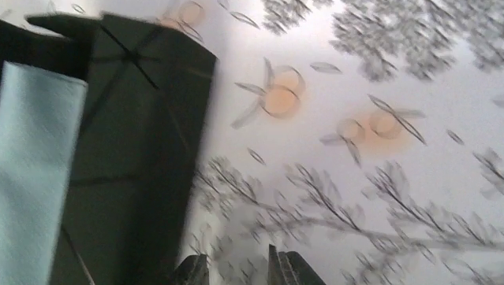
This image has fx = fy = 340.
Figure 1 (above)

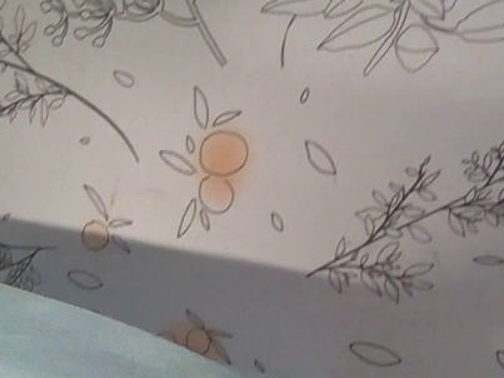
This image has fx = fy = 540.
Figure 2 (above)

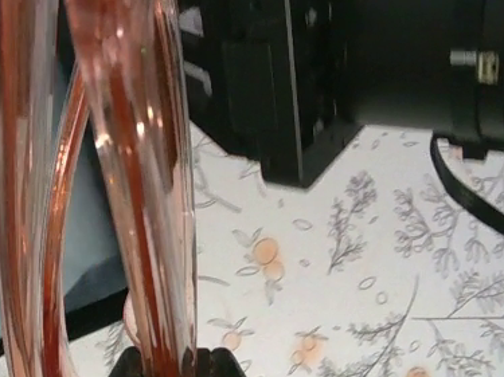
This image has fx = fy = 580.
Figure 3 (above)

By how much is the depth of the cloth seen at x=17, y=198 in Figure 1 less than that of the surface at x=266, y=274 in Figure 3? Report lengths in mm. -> 167 millimetres
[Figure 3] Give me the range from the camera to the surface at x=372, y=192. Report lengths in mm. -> 304 millimetres
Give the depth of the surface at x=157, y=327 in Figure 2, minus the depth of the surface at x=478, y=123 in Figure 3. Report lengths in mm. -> -27 millimetres
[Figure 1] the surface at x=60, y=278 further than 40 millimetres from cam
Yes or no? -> yes
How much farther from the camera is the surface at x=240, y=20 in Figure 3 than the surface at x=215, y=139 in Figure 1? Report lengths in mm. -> 46 millimetres
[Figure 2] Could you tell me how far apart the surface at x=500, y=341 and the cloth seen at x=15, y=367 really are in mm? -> 107 millimetres
